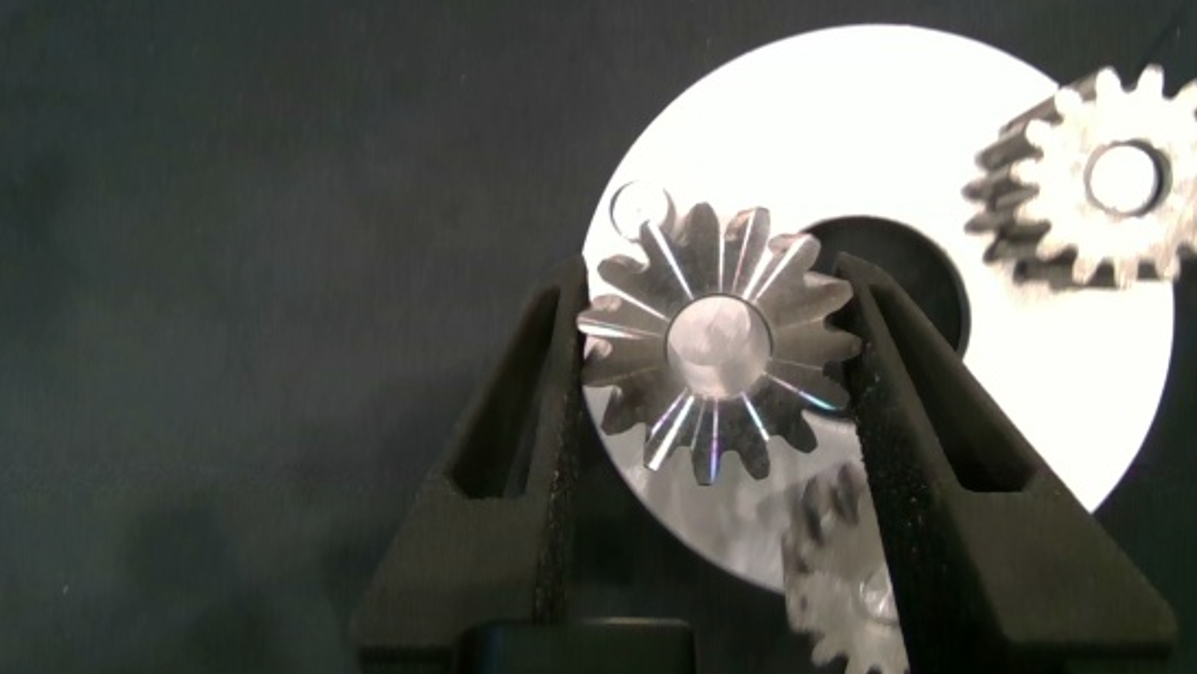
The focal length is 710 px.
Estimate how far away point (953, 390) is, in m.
0.091
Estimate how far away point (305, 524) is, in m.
0.202
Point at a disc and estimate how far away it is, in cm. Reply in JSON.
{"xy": [834, 128], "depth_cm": 16.3}
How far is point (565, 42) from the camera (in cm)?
18.2
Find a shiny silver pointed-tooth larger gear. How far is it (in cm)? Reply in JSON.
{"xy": [712, 340], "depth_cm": 10.4}
